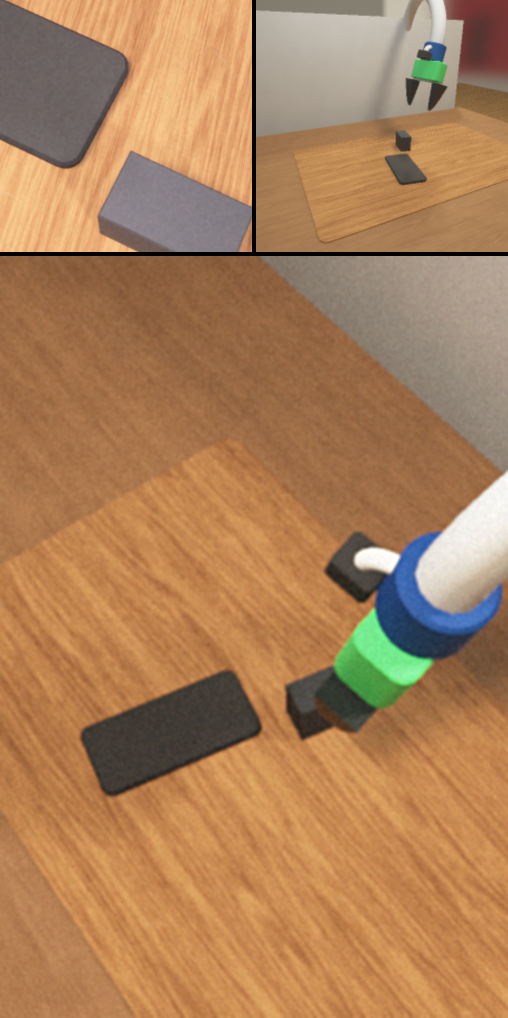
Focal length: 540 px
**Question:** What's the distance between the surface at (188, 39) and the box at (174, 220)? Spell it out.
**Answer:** one hundred twenty-eight millimetres

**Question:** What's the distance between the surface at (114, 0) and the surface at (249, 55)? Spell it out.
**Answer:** eighty-seven millimetres

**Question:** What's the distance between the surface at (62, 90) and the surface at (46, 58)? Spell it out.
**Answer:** twenty-two millimetres

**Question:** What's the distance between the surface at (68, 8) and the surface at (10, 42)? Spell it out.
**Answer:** forty-two millimetres

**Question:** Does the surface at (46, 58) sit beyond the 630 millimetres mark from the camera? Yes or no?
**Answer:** no

